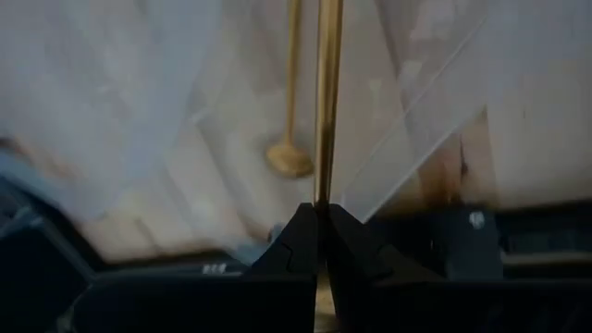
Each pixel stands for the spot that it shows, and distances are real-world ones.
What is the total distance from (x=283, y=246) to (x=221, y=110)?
174mm

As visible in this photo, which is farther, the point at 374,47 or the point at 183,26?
the point at 183,26

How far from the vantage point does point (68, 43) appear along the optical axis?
0.748ft

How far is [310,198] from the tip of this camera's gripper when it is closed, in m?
0.134

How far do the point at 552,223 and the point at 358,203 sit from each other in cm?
12.3

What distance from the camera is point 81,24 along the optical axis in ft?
0.713

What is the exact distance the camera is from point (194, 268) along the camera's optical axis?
0.307 meters

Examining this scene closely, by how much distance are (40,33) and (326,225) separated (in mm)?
279

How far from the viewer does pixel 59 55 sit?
0.773 ft

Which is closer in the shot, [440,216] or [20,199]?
[440,216]

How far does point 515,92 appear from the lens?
0.561 feet

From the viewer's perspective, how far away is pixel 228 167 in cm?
25.0

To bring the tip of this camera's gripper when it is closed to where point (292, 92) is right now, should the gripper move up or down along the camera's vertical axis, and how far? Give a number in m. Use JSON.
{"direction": "up", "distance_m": 0.072}

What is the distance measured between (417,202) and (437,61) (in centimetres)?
10.0

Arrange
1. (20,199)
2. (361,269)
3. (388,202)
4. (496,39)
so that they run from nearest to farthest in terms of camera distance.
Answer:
(361,269) < (496,39) < (388,202) < (20,199)

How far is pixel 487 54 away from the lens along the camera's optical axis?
16.5 centimetres

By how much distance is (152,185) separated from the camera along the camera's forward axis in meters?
0.283

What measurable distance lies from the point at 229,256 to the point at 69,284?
0.700ft

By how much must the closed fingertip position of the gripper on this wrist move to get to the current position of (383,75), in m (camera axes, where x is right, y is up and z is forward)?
(0.042, 0.077, 0.074)

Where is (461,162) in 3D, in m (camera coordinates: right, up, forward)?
(0.109, 0.005, 0.199)

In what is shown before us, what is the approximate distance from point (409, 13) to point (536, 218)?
0.153m

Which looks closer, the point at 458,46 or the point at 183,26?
the point at 458,46

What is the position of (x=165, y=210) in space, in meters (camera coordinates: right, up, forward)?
(-0.132, -0.041, 0.297)

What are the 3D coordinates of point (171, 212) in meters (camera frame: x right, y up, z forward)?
(-0.125, -0.042, 0.295)

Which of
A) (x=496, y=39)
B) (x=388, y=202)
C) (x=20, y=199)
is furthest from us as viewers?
(x=20, y=199)

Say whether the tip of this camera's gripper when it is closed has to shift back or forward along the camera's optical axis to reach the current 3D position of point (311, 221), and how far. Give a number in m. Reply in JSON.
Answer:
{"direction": "back", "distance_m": 0.022}

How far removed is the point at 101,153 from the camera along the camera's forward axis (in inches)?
10.94
